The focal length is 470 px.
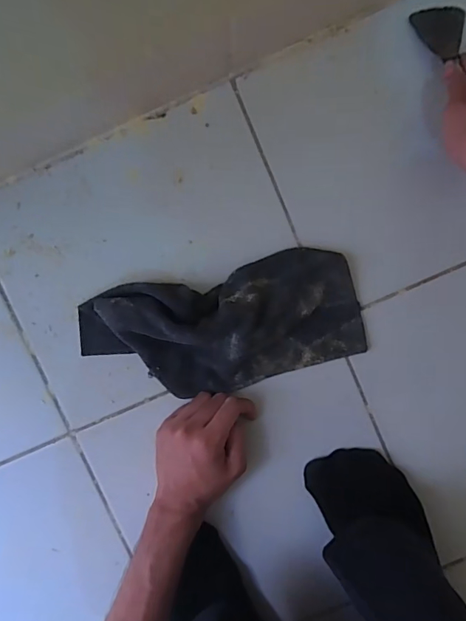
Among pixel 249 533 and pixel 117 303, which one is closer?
pixel 117 303

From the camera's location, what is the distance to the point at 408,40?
46.3 cm

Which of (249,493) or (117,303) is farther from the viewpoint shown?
(249,493)

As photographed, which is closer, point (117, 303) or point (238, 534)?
point (117, 303)

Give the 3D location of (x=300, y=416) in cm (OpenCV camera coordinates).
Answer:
(7.1, 11.3, 50.1)

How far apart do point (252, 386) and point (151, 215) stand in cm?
20.4

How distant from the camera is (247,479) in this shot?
19.84 inches

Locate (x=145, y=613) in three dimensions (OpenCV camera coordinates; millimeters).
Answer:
(-75, 259, 399)

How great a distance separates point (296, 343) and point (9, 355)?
0.979 feet

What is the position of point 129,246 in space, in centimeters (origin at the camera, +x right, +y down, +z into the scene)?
(-10.6, -6.5, 48.9)

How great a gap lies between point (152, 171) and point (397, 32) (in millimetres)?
272

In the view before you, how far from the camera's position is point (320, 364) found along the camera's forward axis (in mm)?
494

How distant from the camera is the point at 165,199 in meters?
0.483

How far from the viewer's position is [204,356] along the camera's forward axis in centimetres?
48.7

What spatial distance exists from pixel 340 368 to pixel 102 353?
0.248 m

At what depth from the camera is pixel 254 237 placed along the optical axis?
491 mm

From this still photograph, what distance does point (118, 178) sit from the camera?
482 millimetres

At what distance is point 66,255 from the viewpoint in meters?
0.487

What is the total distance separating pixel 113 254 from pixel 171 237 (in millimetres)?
63

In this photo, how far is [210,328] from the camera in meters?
0.441

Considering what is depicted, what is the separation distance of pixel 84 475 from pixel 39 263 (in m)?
0.230
